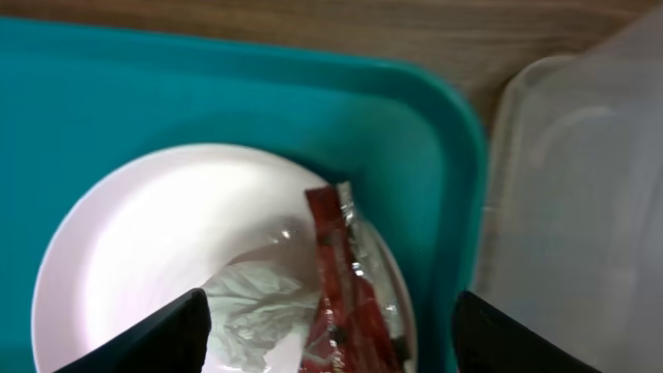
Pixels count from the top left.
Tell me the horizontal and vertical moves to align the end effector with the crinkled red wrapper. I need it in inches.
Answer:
0.3 inches to the right, then 2.1 inches down.
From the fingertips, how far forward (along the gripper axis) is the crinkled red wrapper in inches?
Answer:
1.1 inches.
